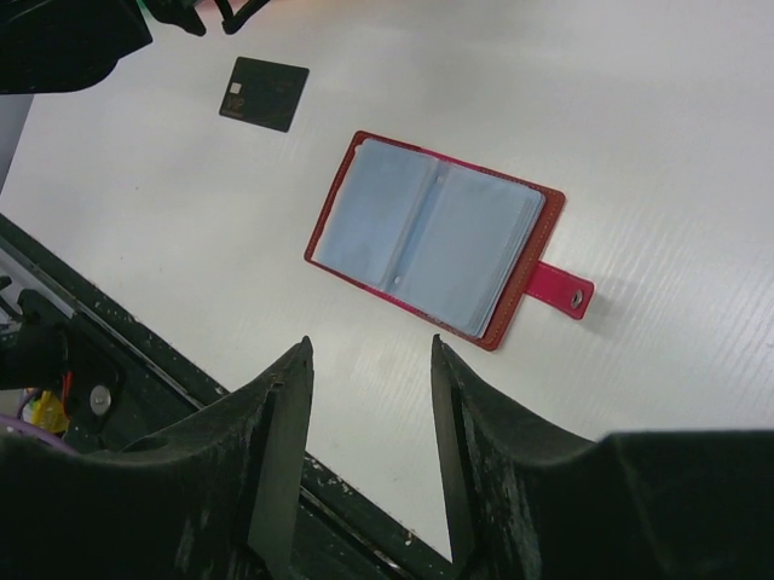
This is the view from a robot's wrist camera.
Coming at the black card seen at (264,90) from the side nearest the gripper: is that from the left or right in the image? right
After a quarter turn to the left, which edge would the black card seen at (264,90) be closer to, the top or bottom? bottom
